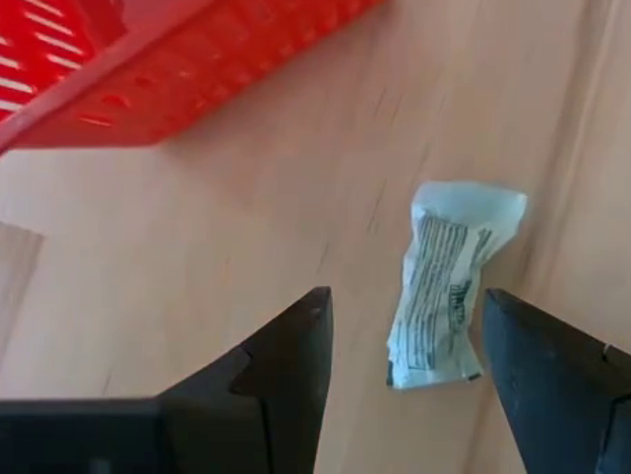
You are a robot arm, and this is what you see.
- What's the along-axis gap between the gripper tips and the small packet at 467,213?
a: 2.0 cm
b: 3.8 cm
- a
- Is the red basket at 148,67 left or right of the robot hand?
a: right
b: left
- b
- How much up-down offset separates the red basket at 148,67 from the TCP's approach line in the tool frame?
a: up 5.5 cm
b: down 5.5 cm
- a
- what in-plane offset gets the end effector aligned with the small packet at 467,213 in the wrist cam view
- right 1.7 cm, then up 1.8 cm
